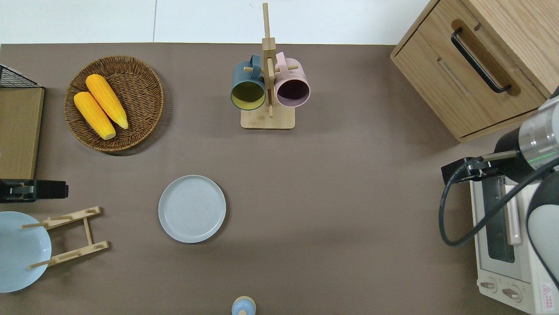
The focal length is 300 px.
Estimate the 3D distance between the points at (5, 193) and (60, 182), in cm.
6.6
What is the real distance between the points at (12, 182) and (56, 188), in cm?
5.5
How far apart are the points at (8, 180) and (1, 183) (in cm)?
3.4
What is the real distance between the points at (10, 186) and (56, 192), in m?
0.057
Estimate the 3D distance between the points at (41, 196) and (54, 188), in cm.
3.7
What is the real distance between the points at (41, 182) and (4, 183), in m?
0.039
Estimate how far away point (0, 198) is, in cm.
40.0
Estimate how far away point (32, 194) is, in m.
0.418
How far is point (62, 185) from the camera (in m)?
0.467
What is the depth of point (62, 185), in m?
0.468
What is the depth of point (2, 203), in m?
0.424
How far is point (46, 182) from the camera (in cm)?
43.8
